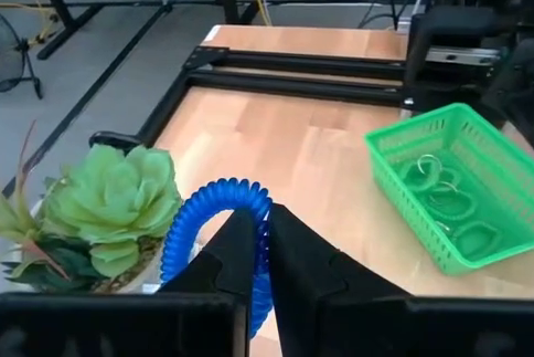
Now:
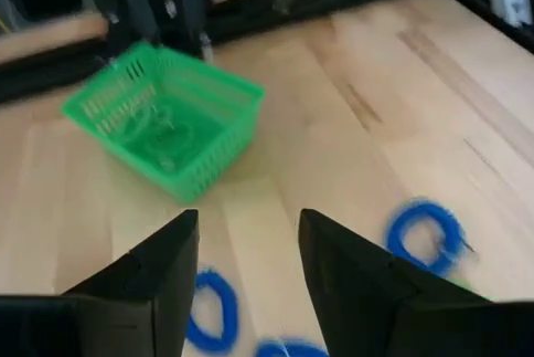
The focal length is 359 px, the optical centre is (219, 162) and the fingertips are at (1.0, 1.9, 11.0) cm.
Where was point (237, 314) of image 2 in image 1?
out of view
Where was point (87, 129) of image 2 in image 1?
[382, 162]
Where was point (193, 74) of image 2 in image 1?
[497, 149]
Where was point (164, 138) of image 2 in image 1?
[440, 198]
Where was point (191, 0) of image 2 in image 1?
out of view
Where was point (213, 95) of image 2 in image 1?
[517, 186]
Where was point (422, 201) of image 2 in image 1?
out of view
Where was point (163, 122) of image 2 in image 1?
[449, 186]
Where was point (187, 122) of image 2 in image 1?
[470, 194]
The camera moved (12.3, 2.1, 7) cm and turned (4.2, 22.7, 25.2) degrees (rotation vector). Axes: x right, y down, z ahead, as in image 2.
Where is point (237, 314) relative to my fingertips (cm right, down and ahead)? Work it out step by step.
Match in image 1: out of view, so can't triangulate
Depth ~ 23.7 cm
Right of the camera = (x - centre x) * depth / focal length = (237 - 219) * 23.7 / 359 = 1.2 cm
Down from the camera = (y - centre y) * depth / focal length = (314 - 162) * 23.7 / 359 = 10.0 cm
From the fingertips = (right, down, depth) - fingertips = (1.2, 10.0, 23.7) - (1.0, 1.9, 11.0) = (0.2, 8.1, 12.7) cm
Would closing now pinch that exact spot? no
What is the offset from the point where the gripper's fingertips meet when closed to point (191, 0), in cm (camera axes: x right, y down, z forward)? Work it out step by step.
Match in image 1: out of view, so can't triangulate
Depth ~ 19.0 cm
Right of the camera = (x - centre x) * depth / focal length = (191 - 219) * 19.0 / 359 = -1.5 cm
Down from the camera = (y - centre y) * depth / focal length = (0 - 162) * 19.0 / 359 = -8.6 cm
From the fingertips = (right, down, depth) - fingertips = (-1.5, -8.6, 19.0) - (1.0, 1.9, 11.0) = (-2.5, -10.5, 8.0) cm
Would closing now pinch that exact spot? no
